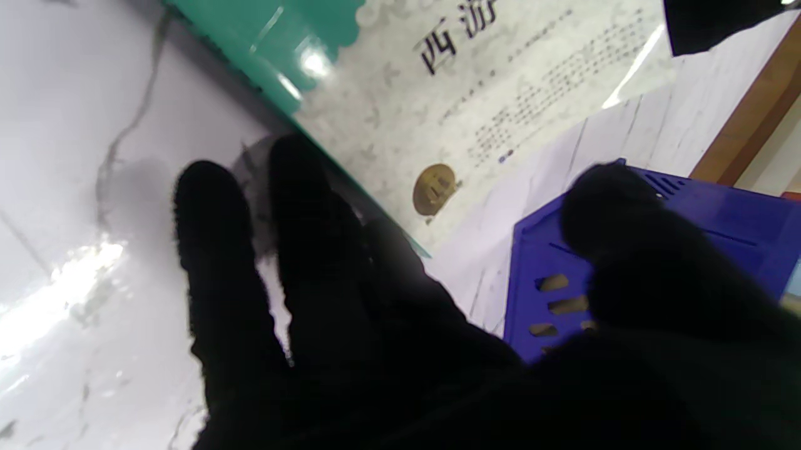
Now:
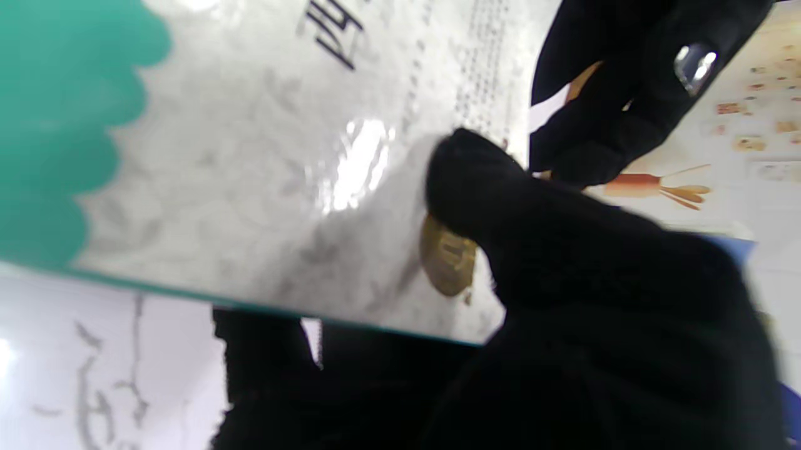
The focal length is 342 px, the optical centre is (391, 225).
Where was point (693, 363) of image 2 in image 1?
on the gripper
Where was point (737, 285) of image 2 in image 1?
on the gripper
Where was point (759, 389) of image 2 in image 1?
on the gripper
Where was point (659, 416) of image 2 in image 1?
on the gripper
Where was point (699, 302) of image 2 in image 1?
on the gripper
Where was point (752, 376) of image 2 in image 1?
on the gripper
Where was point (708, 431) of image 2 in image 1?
on the gripper
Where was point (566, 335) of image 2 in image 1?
on the gripper
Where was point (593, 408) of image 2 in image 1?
on the gripper
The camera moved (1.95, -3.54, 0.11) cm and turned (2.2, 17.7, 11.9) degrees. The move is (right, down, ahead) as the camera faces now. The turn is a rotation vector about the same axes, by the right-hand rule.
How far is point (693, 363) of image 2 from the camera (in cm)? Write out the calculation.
In image 1: it moves with the camera, so can't triangulate
Depth ≈ 4.6 cm
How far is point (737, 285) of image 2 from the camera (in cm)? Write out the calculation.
In image 1: it moves with the camera, so can't triangulate
Depth ≈ 5.2 cm
